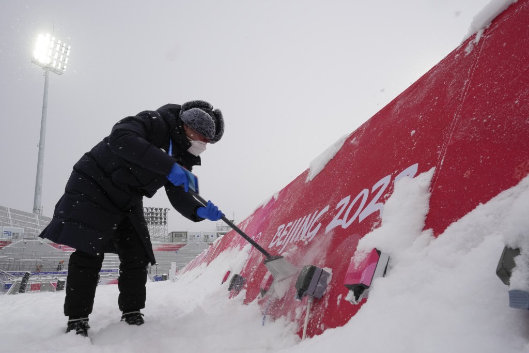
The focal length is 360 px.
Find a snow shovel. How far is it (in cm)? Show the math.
Location: (270, 260)
Endpoints: (190, 188), (289, 276)
Size in pixels = sqrt((289 - 190)**2 + (276 - 188)**2) = 132 px
Physical size ~ 78.7 cm
Distance from the camera = focal length * physical size / size in pixels = 360 * 78.7 / 132 = 214.6 cm
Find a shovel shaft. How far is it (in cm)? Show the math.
Location: (234, 226)
Endpoints: (189, 189), (269, 257)
Size in pixels = sqrt((269 - 189)**2 + (257 - 189)**2) = 105 px
Physical size ~ 74.5 cm
Distance from the camera = focal length * physical size / size in pixels = 360 * 74.5 / 105 = 255.4 cm
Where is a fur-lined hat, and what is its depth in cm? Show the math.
Location: (203, 119)
Endpoints: (183, 104), (222, 134)
Size in pixels = sqrt((222 - 183)**2 + (134 - 104)**2) = 49 px
Physical size ~ 31.5 cm
Distance from the camera = focal length * physical size / size in pixels = 360 * 31.5 / 49 = 231.4 cm
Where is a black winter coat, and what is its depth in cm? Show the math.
Location: (123, 182)
Endpoints: (63, 242), (180, 120)
Size in pixels = sqrt((180 - 63)**2 + (242 - 120)**2) = 169 px
Physical size ~ 99.5 cm
Distance from the camera = focal length * physical size / size in pixels = 360 * 99.5 / 169 = 212.0 cm
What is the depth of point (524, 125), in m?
1.23
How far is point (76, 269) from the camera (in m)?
2.02
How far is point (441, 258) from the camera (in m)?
1.24
